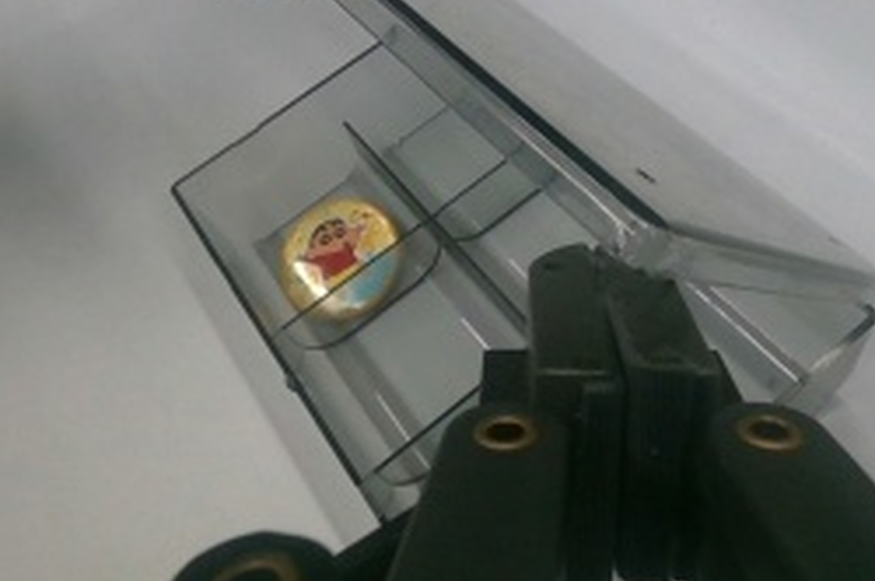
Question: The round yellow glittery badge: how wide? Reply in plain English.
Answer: To grasp the round yellow glittery badge, the gripper must open about 4.2 centimeters.

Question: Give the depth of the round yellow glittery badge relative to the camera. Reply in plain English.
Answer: The depth at the round yellow glittery badge is 26.3 centimeters.

